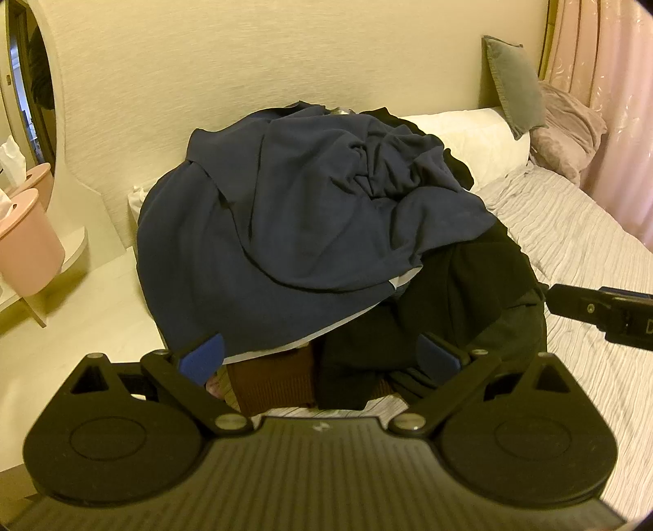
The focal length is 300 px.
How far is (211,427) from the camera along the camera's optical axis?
60mm

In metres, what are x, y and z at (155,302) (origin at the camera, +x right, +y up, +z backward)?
(-0.260, -0.042, -0.413)

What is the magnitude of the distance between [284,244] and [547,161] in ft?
3.935

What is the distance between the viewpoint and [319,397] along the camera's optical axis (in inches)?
16.25

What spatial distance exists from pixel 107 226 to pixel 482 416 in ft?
2.118

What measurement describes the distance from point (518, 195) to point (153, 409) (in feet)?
3.530

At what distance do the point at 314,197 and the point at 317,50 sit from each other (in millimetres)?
348

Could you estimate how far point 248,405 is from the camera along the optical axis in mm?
423

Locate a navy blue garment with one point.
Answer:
(294, 229)

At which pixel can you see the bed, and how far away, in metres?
[580,262], 0.649 metres

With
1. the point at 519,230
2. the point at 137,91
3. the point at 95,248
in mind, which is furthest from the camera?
the point at 519,230

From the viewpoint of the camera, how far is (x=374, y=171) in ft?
1.452

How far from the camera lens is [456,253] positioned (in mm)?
403

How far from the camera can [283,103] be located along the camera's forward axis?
533 mm

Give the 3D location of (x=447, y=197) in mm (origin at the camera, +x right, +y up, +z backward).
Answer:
(184, 116, -424)

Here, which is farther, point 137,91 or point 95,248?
point 95,248

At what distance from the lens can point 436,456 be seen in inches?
1.95

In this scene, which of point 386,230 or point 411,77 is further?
point 411,77

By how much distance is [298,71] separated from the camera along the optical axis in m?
0.499
